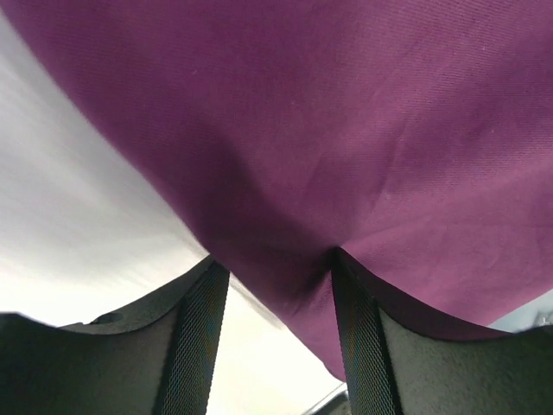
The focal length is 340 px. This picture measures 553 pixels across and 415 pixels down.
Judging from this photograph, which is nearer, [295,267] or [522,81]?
[522,81]

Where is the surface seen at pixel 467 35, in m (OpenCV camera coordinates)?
(0.058, -0.055, 0.105)

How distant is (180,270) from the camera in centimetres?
16.1

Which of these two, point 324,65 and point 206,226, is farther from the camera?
point 206,226

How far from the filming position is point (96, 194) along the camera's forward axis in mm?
124

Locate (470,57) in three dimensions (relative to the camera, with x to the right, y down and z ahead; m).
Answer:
(0.062, -0.050, 0.110)

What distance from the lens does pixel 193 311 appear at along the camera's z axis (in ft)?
0.290

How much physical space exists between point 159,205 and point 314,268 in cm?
7.3

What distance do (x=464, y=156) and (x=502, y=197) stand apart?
0.124ft

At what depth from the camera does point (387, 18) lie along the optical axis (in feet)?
0.320

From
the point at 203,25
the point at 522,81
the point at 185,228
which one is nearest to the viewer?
the point at 203,25

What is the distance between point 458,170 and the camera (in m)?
0.134

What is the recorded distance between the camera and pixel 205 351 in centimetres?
10.1

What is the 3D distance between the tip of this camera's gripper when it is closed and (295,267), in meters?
0.009

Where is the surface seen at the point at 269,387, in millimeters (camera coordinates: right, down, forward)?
(-11, 145, 273)

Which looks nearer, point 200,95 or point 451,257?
point 200,95

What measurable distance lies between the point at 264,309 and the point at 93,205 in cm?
12.1

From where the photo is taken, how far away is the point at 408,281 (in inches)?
6.78

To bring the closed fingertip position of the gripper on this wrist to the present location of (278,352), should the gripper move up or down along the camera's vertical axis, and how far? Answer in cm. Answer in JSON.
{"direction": "down", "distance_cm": 8.4}

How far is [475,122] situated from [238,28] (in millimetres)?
91

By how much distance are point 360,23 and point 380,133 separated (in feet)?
0.124

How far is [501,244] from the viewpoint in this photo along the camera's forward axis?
169 mm

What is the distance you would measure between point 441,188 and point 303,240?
61mm

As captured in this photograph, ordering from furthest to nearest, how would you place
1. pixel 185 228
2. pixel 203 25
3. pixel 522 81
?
pixel 185 228
pixel 522 81
pixel 203 25

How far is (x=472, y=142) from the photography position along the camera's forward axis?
0.128 meters

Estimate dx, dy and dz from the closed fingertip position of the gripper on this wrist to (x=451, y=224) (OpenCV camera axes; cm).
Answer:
(8.0, -1.4, 0.8)

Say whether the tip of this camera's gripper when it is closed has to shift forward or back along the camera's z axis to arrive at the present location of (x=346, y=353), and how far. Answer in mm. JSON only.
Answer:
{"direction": "back", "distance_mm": 35}
